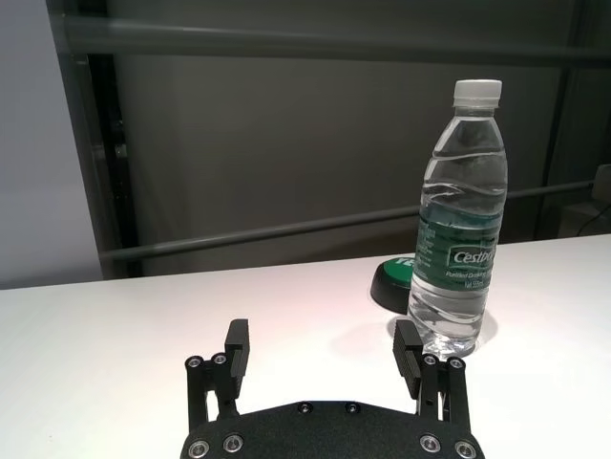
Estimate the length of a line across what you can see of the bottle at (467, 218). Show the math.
True span ≈ 5.8 cm
Opposite edges: (420, 211), (499, 224)
Span in the image = sqrt((499 - 420)^2 + (224 - 211)^2) = 80 px
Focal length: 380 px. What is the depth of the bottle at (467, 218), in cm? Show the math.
Depth = focal length * true span / span in the image = 380 * 5.8 / 80 = 27.6 cm
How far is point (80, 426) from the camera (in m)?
0.250
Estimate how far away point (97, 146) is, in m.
0.687
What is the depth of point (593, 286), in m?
0.431
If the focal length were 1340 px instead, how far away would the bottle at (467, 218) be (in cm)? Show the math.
Depth = focal length * true span / span in the image = 1340 * 5.8 / 80 = 97.2 cm
